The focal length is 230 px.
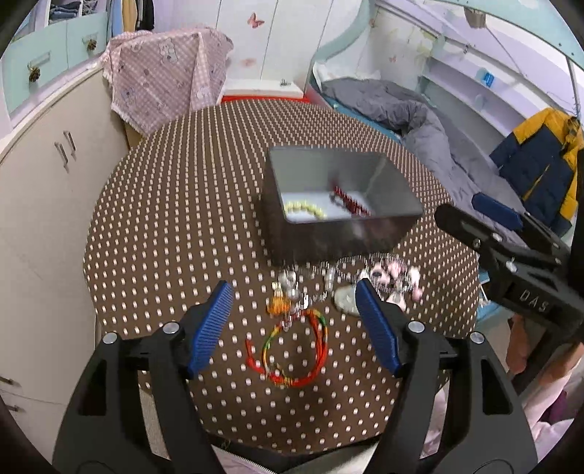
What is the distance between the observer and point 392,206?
0.241 metres

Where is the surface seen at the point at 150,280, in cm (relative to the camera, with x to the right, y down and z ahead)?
(-12.6, 4.0, 17.1)

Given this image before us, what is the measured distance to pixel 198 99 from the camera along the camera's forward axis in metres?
0.789

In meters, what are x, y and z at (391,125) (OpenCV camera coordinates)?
(0.586, -0.647, 1.118)

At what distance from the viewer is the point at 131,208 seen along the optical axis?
0.683ft

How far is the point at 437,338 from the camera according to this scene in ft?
0.205

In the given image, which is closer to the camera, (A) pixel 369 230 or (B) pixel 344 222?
(B) pixel 344 222

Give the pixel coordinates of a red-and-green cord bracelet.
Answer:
(292, 351)

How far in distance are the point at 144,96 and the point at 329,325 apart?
114.9 cm

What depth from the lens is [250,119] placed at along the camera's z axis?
360 millimetres

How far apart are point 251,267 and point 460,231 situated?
0.168m

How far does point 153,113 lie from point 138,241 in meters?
0.990

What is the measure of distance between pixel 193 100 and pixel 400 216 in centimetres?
98.6

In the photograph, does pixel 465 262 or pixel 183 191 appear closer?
pixel 183 191

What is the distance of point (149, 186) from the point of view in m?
0.231

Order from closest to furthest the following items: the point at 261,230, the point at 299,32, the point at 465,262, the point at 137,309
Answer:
1. the point at 137,309
2. the point at 261,230
3. the point at 465,262
4. the point at 299,32

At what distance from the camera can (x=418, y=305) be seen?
20.7 centimetres

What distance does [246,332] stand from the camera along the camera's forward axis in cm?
16.7
